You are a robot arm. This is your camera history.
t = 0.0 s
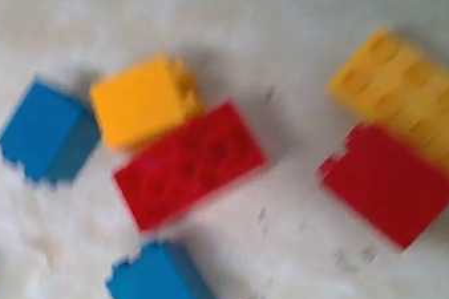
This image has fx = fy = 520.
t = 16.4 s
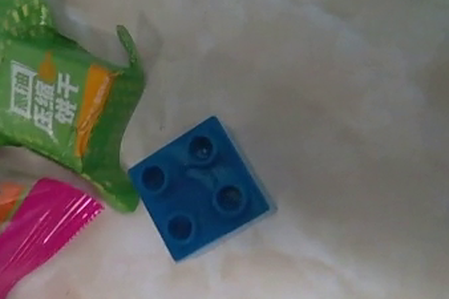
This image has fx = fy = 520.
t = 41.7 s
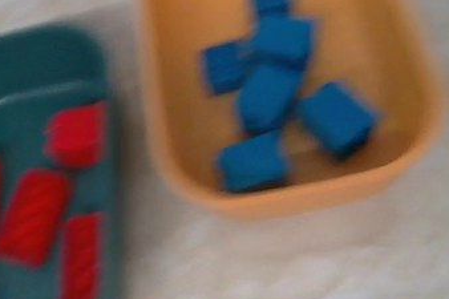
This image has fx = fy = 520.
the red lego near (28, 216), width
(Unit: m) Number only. 0.037
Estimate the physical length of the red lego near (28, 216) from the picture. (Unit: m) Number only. 0.070
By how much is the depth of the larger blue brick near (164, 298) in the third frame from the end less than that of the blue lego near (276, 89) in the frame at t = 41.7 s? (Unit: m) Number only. 0.132
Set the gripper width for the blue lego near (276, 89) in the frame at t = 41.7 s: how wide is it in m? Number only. 0.035
